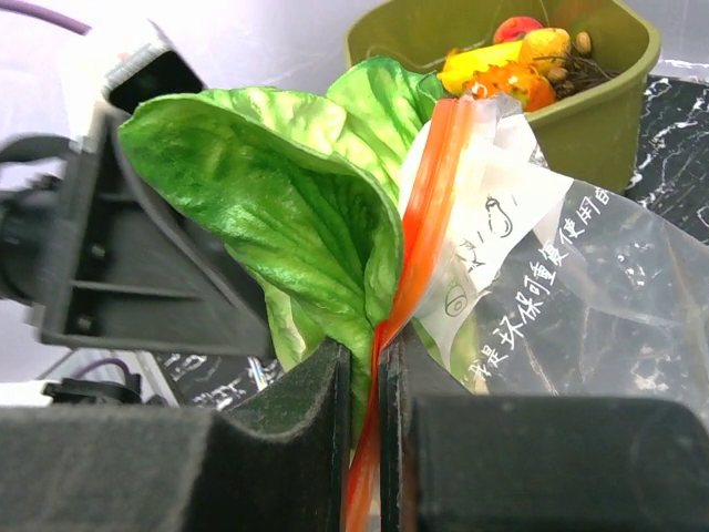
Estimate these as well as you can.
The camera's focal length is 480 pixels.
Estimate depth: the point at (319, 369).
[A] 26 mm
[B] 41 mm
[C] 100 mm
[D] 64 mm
C
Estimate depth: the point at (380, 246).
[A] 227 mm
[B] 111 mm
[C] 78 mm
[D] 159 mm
B
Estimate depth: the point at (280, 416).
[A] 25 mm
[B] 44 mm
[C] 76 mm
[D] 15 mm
C
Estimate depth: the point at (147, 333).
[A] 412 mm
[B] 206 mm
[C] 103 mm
B
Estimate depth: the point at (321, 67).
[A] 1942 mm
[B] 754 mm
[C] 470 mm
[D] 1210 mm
B
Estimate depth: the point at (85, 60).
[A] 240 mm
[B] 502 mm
A
